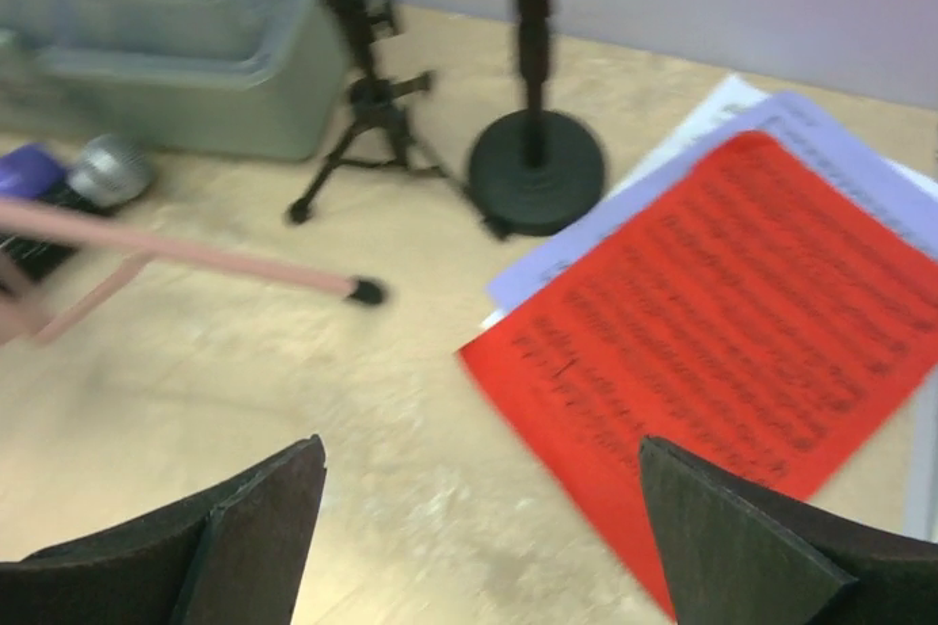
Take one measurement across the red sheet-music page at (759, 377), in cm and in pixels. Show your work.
Actual span ≈ 21.0 cm
Opposite edges: (631, 221), (835, 469)
Span in the image = √((835 - 631)² + (469 - 221)²) = 321 px
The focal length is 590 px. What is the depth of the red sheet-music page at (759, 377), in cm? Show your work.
Depth = focal length · actual span / span in the image = 590 · 21.0 / 321 = 38.6 cm
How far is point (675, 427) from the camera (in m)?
0.376
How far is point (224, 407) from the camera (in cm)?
41.1
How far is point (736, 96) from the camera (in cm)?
47.2
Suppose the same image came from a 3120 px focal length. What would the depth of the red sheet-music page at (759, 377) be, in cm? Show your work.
Depth = focal length · actual span / span in the image = 3120 · 21.0 / 321 = 204.1 cm
